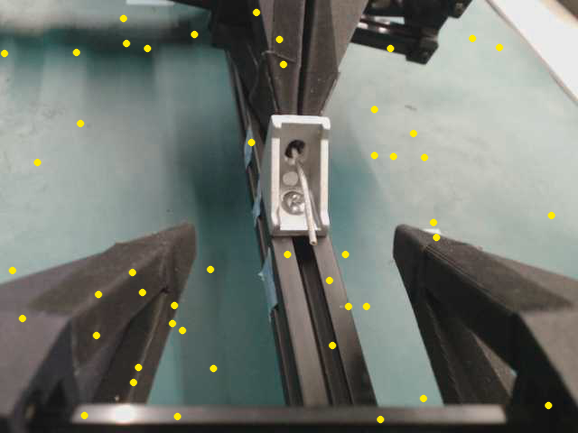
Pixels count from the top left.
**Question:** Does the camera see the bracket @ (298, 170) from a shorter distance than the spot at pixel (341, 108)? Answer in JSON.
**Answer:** {"estimate": true}

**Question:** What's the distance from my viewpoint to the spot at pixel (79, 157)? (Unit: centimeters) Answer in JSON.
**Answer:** {"estimate_cm": 24.6}

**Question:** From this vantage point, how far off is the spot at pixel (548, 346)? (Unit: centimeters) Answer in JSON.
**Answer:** {"estimate_cm": 8.9}

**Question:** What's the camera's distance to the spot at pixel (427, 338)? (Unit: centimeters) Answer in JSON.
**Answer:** {"estimate_cm": 14.0}

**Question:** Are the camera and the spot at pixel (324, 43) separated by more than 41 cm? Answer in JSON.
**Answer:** {"estimate": false}

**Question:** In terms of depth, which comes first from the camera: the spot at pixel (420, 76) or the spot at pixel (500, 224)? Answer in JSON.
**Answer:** {"estimate": "spot at pixel (500, 224)"}

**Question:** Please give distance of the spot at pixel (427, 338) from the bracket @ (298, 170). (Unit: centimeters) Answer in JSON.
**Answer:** {"estimate_cm": 7.6}

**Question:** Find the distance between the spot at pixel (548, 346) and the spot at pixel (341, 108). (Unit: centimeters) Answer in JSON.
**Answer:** {"estimate_cm": 23.2}

